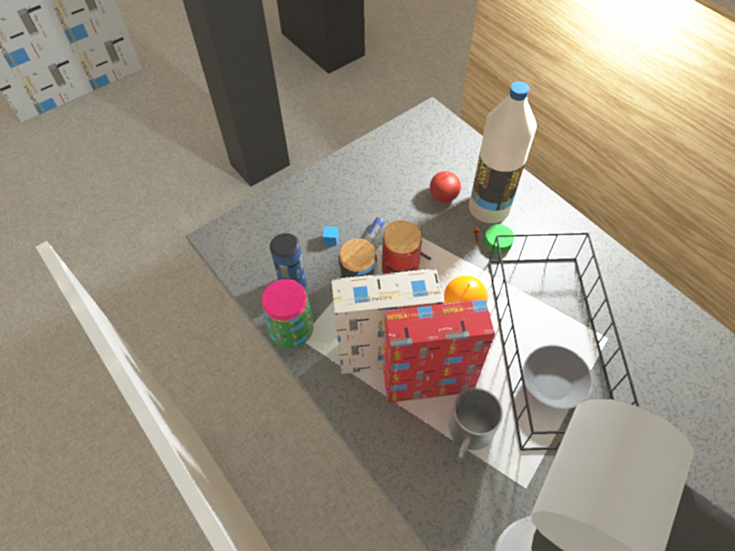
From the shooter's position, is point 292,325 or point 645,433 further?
point 292,325

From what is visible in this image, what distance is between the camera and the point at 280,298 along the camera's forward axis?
0.996m

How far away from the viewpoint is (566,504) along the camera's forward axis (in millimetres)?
483

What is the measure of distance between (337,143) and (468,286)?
1659mm

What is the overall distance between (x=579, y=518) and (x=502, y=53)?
44.64 inches

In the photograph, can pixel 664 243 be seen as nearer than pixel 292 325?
No

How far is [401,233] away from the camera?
1.064 m

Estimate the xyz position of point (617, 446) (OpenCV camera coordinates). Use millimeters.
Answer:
(211, 144, 498)

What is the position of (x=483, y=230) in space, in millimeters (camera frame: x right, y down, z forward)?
(239, -92, 1215)

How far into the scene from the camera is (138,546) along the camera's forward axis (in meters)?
1.697

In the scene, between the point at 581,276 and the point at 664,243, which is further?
the point at 664,243

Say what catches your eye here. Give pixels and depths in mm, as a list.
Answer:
- battery (374, 230): 1194 mm
- bowl (558, 376): 1033 mm
- bottle (503, 156): 1066 mm
- cube (331, 235): 1180 mm

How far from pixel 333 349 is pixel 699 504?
2.167 ft

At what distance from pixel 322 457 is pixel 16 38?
2088 mm

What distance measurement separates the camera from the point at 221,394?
1947mm

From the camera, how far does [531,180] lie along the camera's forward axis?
50.74 inches

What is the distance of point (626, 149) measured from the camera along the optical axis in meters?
1.213

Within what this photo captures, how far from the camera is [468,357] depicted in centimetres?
89.7
